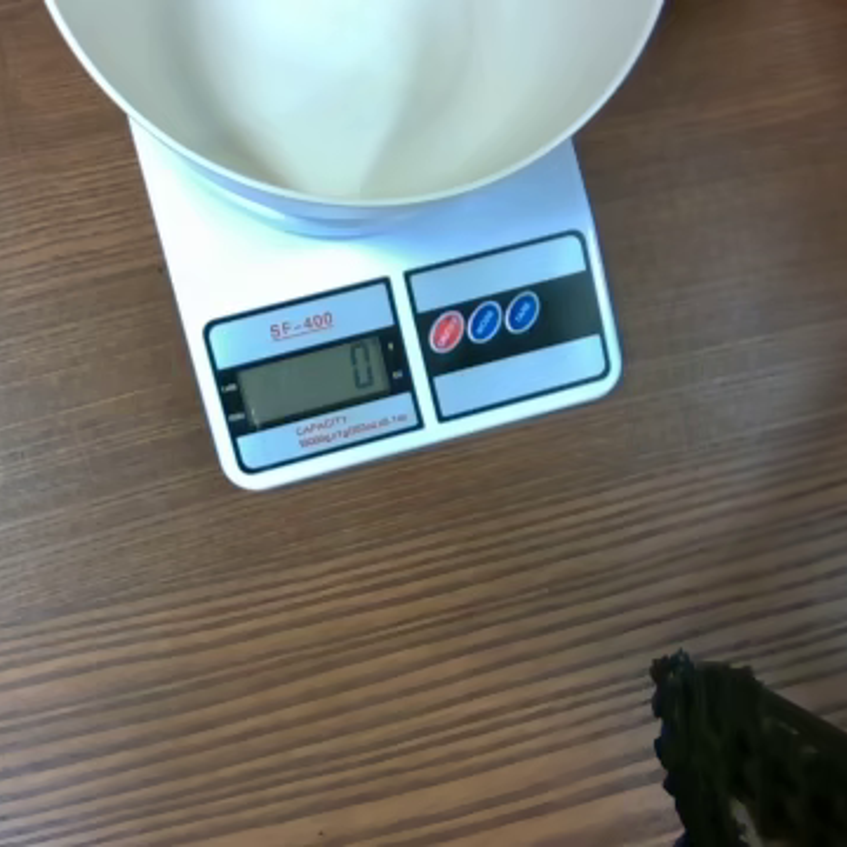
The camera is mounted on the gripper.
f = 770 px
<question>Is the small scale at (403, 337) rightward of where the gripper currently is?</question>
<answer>yes</answer>
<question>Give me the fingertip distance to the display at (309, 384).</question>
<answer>Roughly 0.181m.</answer>
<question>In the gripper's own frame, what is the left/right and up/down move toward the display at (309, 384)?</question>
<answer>0.005m to the left; 0.034m down.</answer>
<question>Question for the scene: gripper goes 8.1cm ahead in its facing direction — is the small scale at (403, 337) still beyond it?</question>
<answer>yes</answer>
